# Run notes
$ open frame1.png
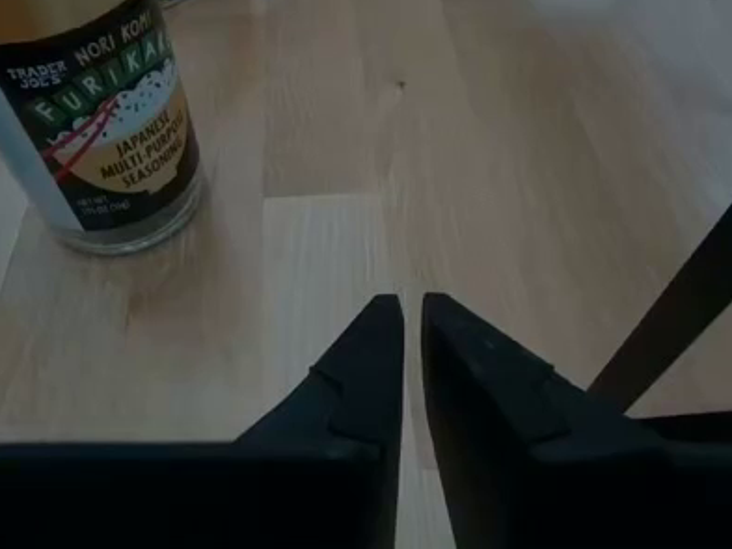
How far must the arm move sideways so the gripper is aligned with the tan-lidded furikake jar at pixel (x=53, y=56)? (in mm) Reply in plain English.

Approximately 86 mm to the left.

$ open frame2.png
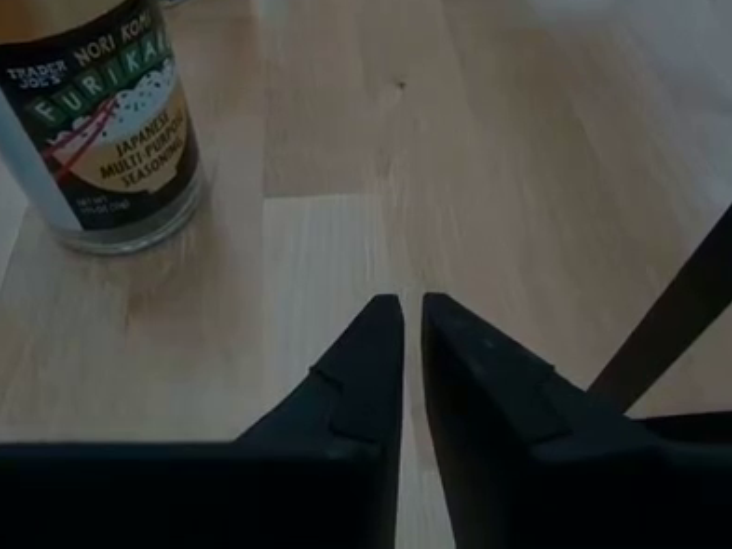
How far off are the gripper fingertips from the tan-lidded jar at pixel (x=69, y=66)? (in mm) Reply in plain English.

Something like 112 mm.

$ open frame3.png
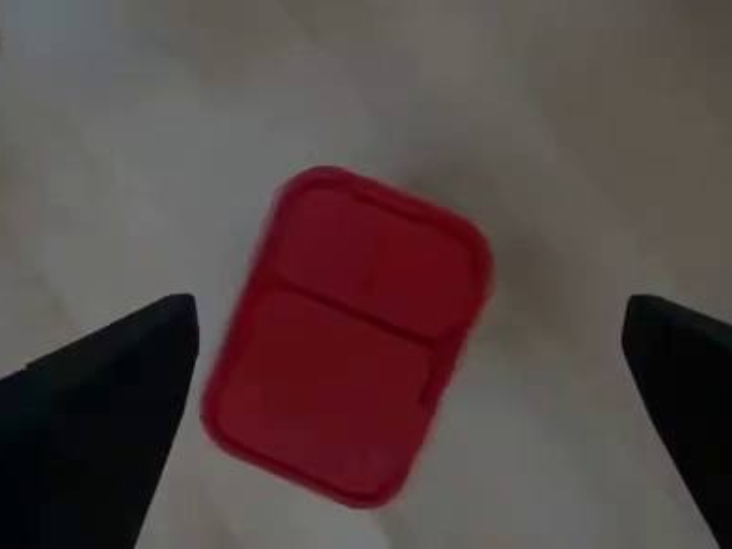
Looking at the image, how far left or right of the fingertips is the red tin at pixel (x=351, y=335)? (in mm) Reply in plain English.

That's 11 mm to the left.

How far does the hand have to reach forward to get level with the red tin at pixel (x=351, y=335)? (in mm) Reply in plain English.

Around 11 mm forward.

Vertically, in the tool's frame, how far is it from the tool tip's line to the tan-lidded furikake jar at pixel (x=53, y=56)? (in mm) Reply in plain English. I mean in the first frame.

It's 40 mm up.

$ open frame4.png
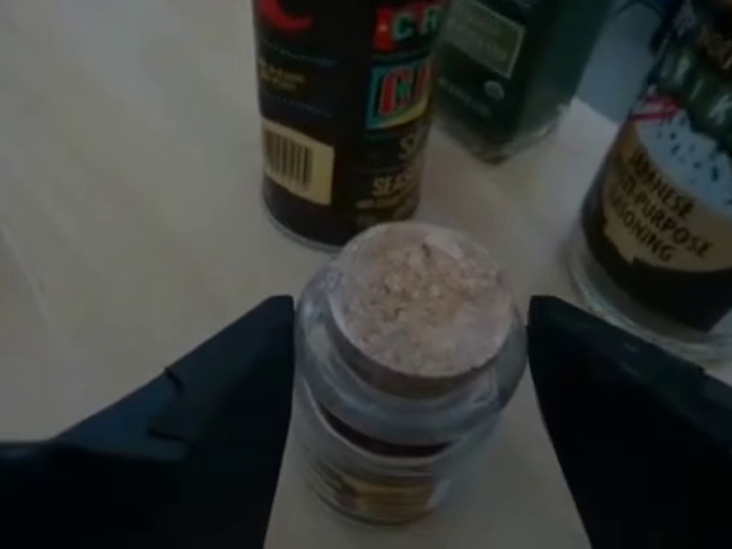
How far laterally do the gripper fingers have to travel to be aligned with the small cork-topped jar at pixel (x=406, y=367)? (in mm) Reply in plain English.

3 mm to the left or so.

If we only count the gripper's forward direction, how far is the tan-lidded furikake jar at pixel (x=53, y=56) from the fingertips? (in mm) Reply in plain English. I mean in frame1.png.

61 mm.

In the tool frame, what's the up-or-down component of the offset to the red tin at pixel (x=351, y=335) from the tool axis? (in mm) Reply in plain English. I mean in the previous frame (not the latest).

Nudge it 10 mm down.

